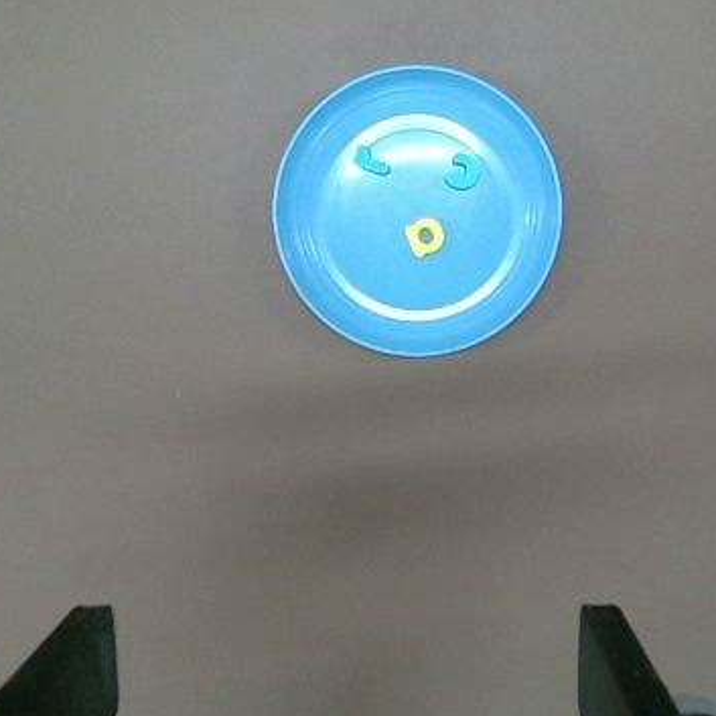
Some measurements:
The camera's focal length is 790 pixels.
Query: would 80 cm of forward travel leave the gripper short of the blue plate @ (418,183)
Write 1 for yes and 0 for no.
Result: 0
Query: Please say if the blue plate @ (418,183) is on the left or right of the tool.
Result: The blue plate @ (418,183)? right.
